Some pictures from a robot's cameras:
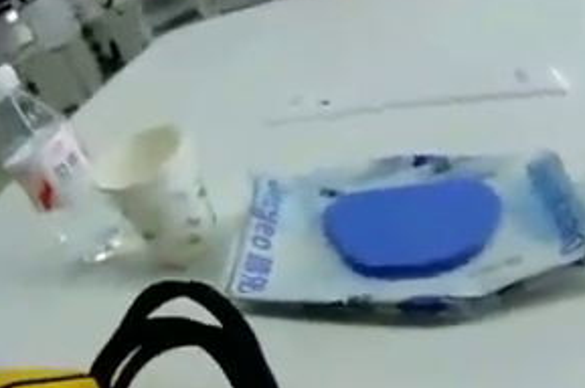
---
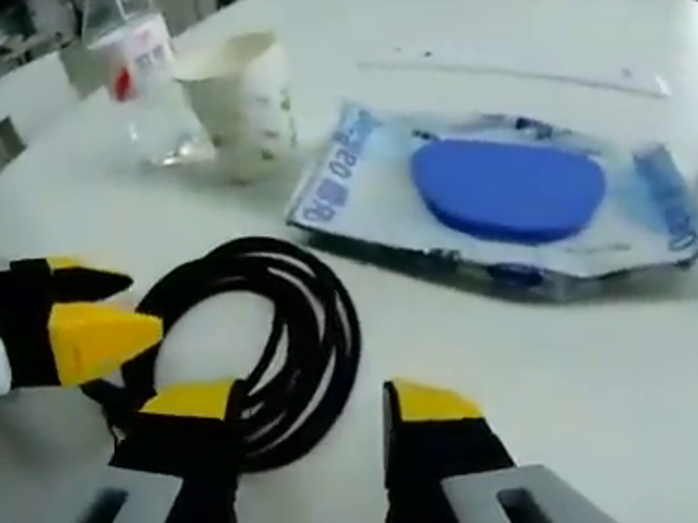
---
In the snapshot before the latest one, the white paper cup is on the left.
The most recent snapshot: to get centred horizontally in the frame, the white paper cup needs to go right.
